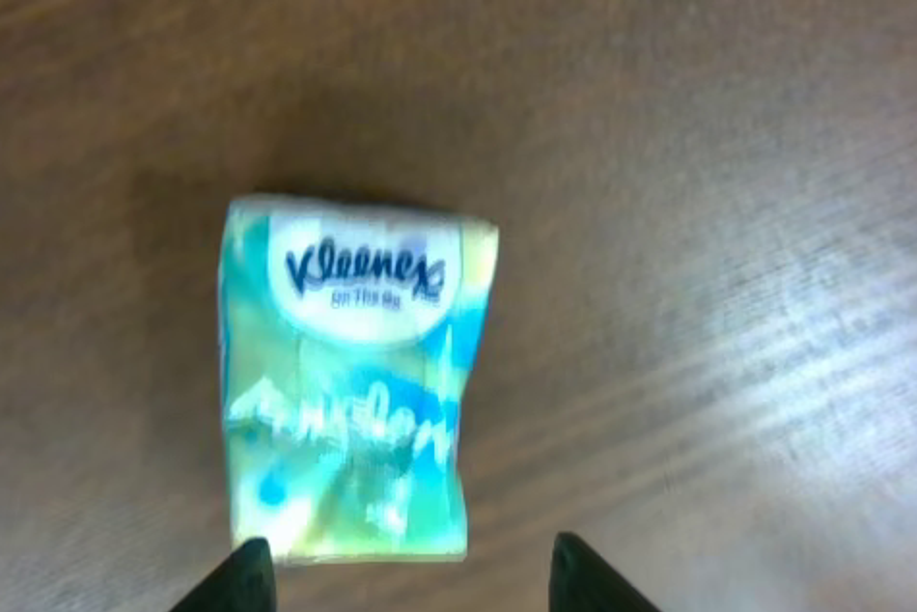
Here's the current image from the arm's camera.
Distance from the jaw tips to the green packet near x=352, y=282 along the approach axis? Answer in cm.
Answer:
roughly 3.9cm
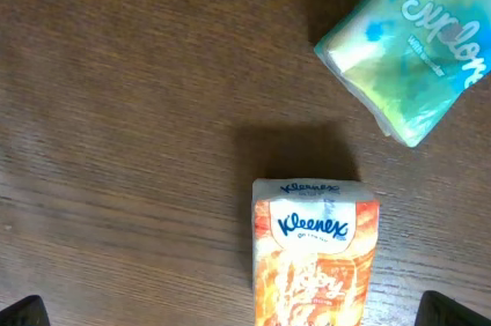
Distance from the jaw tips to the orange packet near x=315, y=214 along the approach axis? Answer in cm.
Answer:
roughly 6.3cm
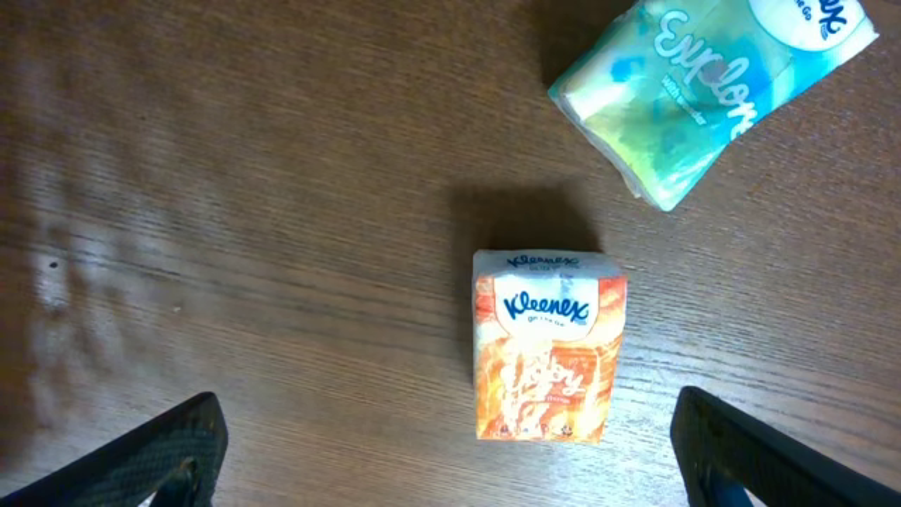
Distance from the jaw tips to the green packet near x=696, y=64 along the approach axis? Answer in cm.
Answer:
roughly 6.7cm
